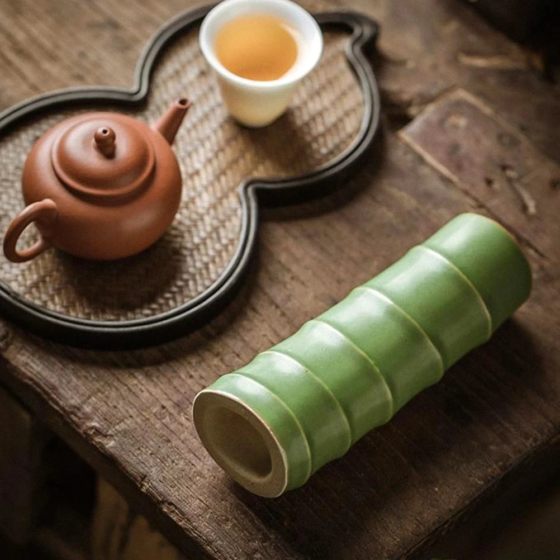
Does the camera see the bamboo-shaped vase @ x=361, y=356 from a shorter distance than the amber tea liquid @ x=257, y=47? yes
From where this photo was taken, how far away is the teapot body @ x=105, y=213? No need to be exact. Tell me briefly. Maybe 67 centimetres.
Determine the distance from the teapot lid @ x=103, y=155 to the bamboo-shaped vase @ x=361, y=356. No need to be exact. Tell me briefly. 16 centimetres or so.
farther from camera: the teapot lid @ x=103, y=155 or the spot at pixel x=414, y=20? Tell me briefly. The spot at pixel x=414, y=20, by depth.
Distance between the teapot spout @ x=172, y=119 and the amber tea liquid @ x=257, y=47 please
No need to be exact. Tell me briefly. 9 centimetres or so.
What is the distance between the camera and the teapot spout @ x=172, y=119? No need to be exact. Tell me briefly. The teapot spout @ x=172, y=119 sits about 69 centimetres away.
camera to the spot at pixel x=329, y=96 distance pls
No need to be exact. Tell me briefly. Somewhere near 78 centimetres.
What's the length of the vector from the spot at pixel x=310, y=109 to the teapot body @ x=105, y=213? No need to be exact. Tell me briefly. Approximately 17 centimetres.
